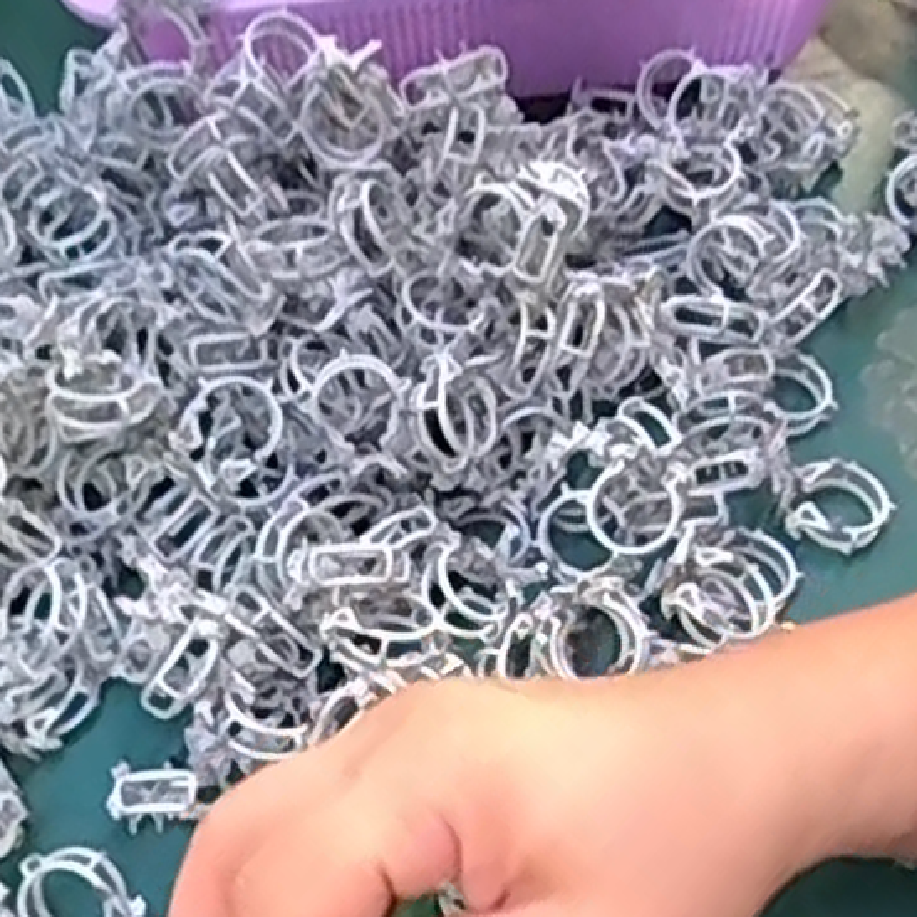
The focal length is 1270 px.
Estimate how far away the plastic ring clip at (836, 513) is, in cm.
34.8
